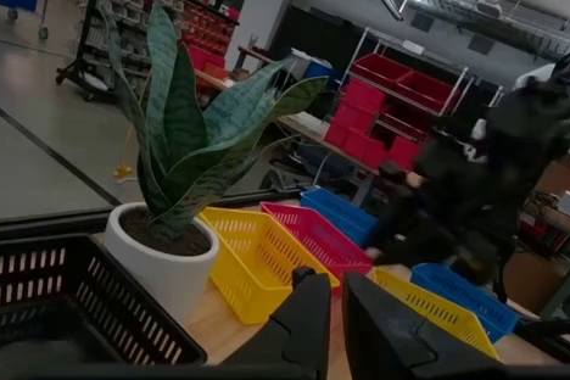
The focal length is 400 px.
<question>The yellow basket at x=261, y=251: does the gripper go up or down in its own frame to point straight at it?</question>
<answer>down</answer>
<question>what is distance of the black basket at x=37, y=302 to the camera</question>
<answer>0.293 m</answer>
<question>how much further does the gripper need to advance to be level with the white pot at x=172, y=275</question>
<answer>0.172 m</answer>
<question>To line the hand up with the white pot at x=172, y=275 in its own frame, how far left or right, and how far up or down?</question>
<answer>left 0.111 m and down 0.085 m</answer>
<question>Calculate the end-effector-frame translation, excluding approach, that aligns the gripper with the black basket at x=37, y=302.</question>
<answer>left 0.211 m and down 0.101 m</answer>
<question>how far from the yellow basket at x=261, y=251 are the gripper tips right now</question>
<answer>0.415 m</answer>
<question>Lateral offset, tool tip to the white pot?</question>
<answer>left 0.111 m</answer>
